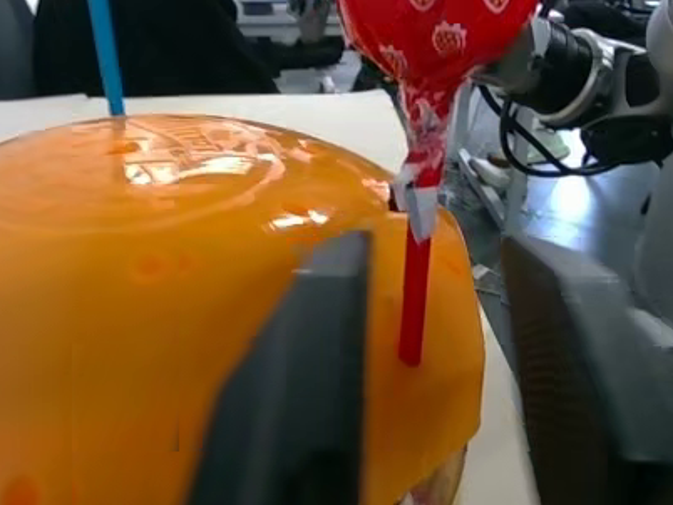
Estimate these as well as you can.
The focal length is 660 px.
From the camera's point of view, which is nearer: the spot at pixel (x=474, y=64) or the spot at pixel (x=223, y=255)?
Answer:
The spot at pixel (x=474, y=64)
What's the camera-distance offset of the spot at pixel (x=549, y=27) beyond the spot at pixel (x=427, y=325)?
Answer:
Approx. 293 millimetres
I'm trying to tell which is farther from the camera, the spot at pixel (x=419, y=129) or the spot at pixel (x=297, y=164).
Answer:
The spot at pixel (x=297, y=164)
What's the range from the camera to the spot at pixel (x=422, y=96)?
Answer:
Approx. 95 millimetres
